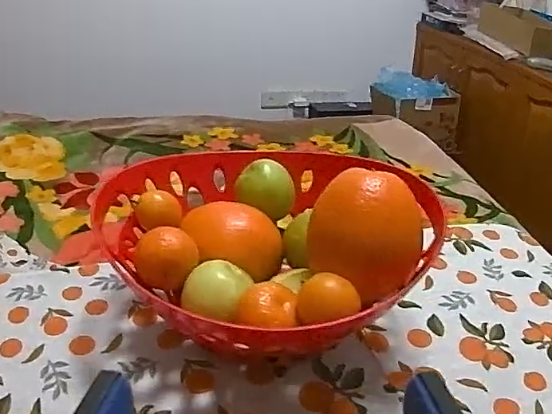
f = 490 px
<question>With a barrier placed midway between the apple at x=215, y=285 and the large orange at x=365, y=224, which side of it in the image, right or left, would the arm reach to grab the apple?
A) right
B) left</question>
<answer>B</answer>
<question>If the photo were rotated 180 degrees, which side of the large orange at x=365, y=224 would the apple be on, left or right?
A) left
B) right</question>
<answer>B</answer>
